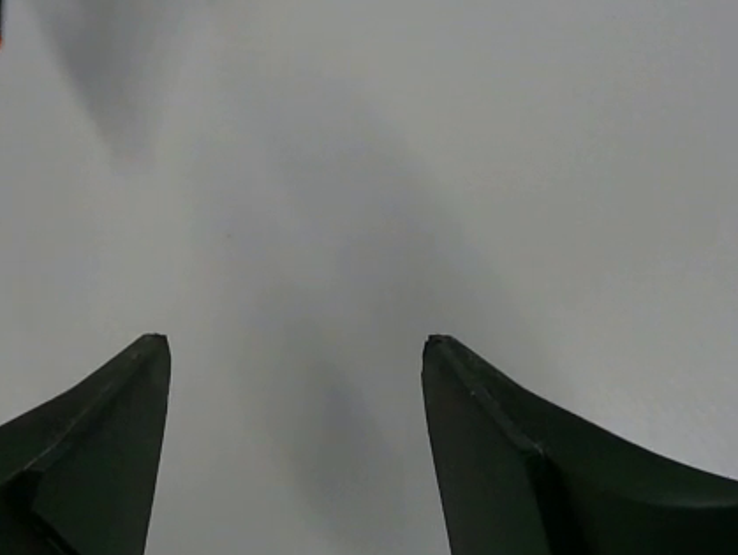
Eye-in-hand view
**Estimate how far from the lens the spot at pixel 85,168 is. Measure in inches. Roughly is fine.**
It's 15 inches away.

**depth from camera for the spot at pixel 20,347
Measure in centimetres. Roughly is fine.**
It's about 37 centimetres away.

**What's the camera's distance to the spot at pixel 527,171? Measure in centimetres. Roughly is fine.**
Roughly 35 centimetres from the viewpoint.

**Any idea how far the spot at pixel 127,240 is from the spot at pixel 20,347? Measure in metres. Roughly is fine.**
Looks like 0.09 metres.

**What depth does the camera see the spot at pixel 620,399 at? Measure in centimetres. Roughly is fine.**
I'd say 32 centimetres.

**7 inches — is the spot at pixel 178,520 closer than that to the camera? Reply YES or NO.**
NO

